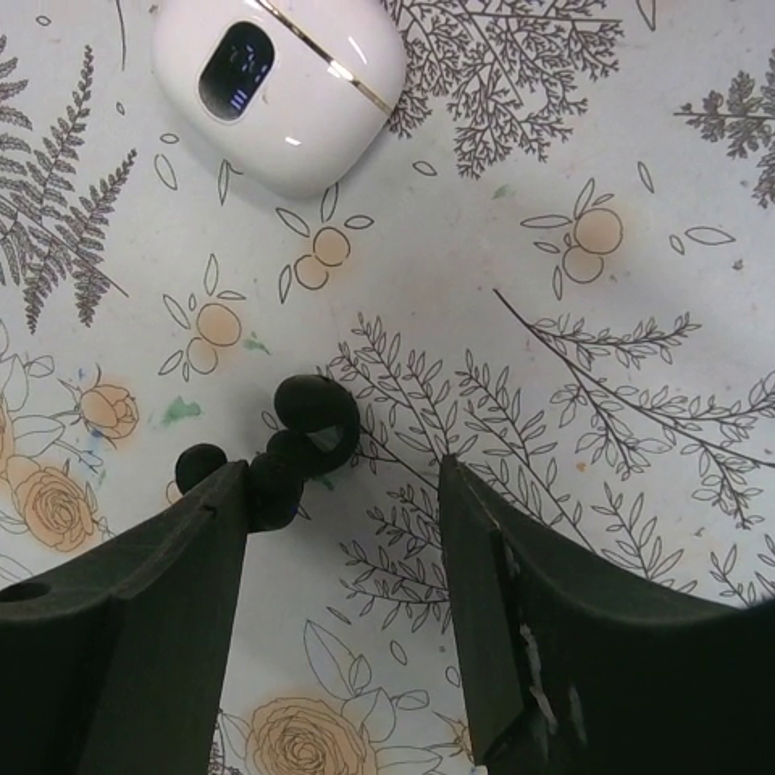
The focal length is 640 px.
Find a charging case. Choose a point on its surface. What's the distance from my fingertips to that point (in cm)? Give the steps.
Where the fingertips would meet: pixel (343, 476), depth ≈ 14.9 cm
Charging case: pixel (289, 84), depth ≈ 12.6 cm
Forward = object depth - fingertip depth = 12.6 - 14.9 = -2.3 cm
Right of the fingertips ≈ -1.1 cm
Down from the fingertips ≈ -8.1 cm
Straight-line distance = √(forward² + right² + down²) = √((-2.3)² + (-1.1)² + (-8.1)²) = 8.5 cm
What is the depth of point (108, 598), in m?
0.071
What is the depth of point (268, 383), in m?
0.166
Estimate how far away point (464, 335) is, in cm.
15.0
